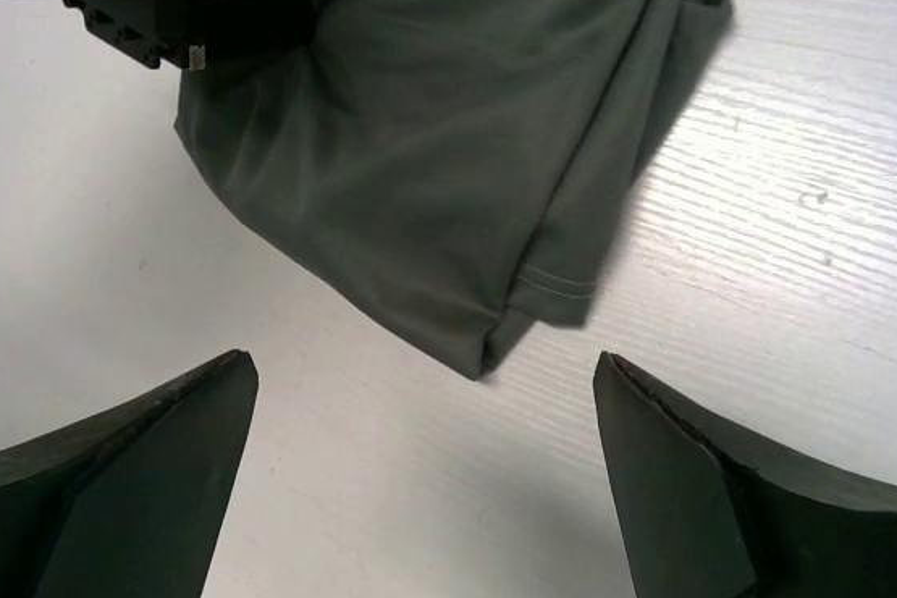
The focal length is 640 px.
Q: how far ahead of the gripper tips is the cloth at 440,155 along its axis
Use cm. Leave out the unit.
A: 13.6
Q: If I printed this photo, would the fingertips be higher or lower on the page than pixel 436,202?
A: lower
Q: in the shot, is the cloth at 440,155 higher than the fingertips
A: yes
